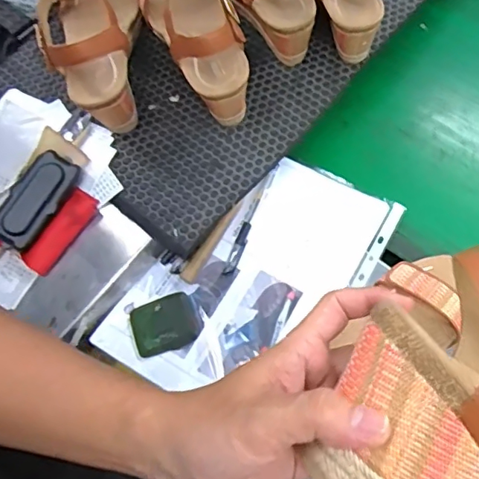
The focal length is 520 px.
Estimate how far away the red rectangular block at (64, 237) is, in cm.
56.9
